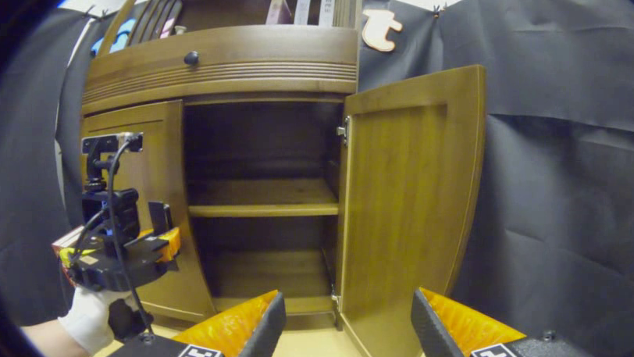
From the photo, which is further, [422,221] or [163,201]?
[163,201]

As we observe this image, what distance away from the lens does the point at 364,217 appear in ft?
1.166

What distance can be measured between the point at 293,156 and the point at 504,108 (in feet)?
2.441

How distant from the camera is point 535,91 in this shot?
19.91 inches

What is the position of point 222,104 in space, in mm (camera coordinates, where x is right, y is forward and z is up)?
(-162, 386, 144)

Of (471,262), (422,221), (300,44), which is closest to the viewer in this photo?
(422,221)

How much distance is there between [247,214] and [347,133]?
0.234m

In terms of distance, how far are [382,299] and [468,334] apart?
0.837 feet

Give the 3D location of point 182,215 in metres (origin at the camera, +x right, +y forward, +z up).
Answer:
(-0.245, 0.398, -0.070)

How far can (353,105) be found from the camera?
37.2 centimetres

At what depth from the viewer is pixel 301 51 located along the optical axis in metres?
0.370

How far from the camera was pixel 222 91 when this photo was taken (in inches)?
14.33

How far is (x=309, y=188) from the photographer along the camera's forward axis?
592mm

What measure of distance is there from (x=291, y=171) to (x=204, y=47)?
50.4 centimetres

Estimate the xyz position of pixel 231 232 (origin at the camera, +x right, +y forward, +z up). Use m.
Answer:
(-0.302, 0.813, -0.206)

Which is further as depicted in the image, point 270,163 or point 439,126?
point 270,163

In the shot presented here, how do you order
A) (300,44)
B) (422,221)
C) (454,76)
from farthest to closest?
1. (300,44)
2. (422,221)
3. (454,76)

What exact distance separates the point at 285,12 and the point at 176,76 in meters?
0.433

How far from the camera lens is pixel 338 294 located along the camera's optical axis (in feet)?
1.573

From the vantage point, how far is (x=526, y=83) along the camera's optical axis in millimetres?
532

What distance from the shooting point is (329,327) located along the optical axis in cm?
52.7

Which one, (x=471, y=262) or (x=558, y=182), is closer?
(x=558, y=182)

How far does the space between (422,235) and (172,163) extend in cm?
40.1
